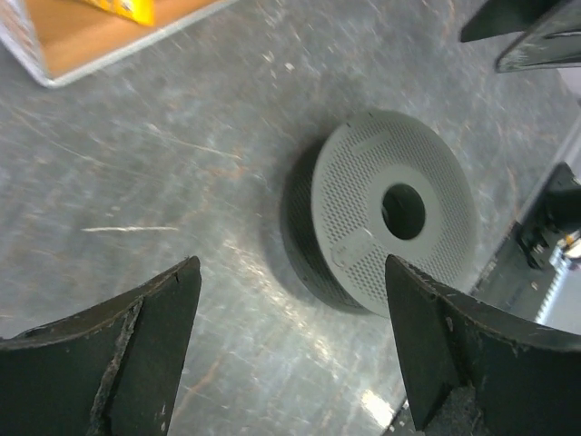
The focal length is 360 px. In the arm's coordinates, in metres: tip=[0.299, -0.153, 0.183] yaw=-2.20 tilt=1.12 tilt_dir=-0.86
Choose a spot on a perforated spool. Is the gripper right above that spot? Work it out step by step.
Perforated spool: pixel (382, 150)
Going straight down, the gripper lands at: (208, 279)
Gap right in the image ~ 0.145 m
Gap up in the image ~ 0.117 m
Image right, in the arm's axes = (cos(yaw), sin(yaw)) = (cos(-2.20), sin(-2.20)) = (-0.589, -0.808)
Image up, in the arm's axes = (-sin(yaw), cos(yaw)) = (0.808, -0.589)
Move = gap right * image right + gap up * image up = 0.145 * (-0.589, -0.808) + 0.117 * (0.808, -0.589) = (0.009, -0.186) m
New position = tip + move = (0.299, -0.153) + (0.009, -0.186) = (0.308, -0.339) m
Distance to move = sqrt(0.009**2 + (-0.186)**2) = 0.186 m
Lined up (within 0.02 m)? 0.186 >= 0.02, so no
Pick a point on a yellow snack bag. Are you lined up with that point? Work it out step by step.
Yellow snack bag: pixel (142, 14)
Going straight down, the gripper lands at: (208, 279)
Gap right in the image ~ -0.070 m
Gap up in the image ~ 0.216 m
Image right, in the arm's axes = (cos(yaw), sin(yaw)) = (cos(-2.20), sin(-2.20)) = (-0.589, -0.808)
Image up, in the arm's axes = (-sin(yaw), cos(yaw)) = (0.808, -0.589)
Move = gap right * image right + gap up * image up = -0.070 * (-0.589, -0.808) + 0.216 * (0.808, -0.589) = (0.216, -0.071) m
New position = tip + move = (0.299, -0.153) + (0.216, -0.071) = (0.515, -0.224) m
Distance to move = sqrt(0.216**2 + (-0.071)**2) = 0.227 m
Lined up (within 0.02 m)? 0.227 >= 0.02, so no
